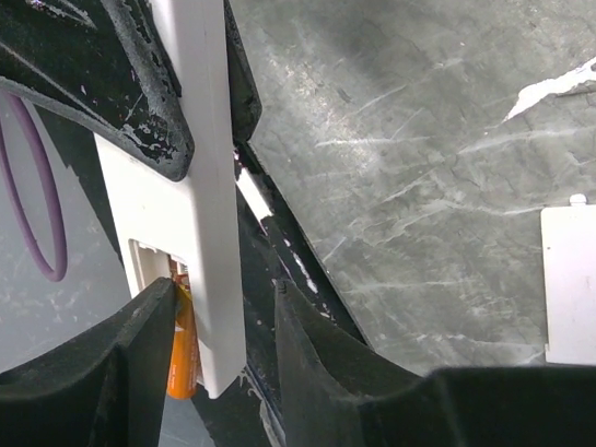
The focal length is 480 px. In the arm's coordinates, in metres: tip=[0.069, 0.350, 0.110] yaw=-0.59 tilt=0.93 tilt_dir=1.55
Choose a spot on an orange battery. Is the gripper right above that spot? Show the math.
Orange battery: at (186, 357)
Where the gripper would land: (223, 286)
Gap right in the picture ~ -0.010 m
Gap up in the picture ~ -0.024 m
Picture right, in the arm's axes = (cos(yaw), sin(yaw)) = (cos(-0.59), sin(-0.59)) = (0.831, -0.556)
Picture up, in the arm's axes = (-sin(yaw), cos(yaw)) = (0.556, 0.831)
Move = gap right * picture right + gap up * picture up = -0.010 * (0.831, -0.556) + (-0.024) * (0.556, 0.831) = (-0.022, -0.014) m
Target = tip + move = (0.069, 0.350) + (-0.022, -0.014) = (0.047, 0.336) m
Length of the move = sqrt((-0.022)**2 + (-0.014)**2) = 0.026 m
Lined up (within 0.02 m)? 0.026 >= 0.02, so no
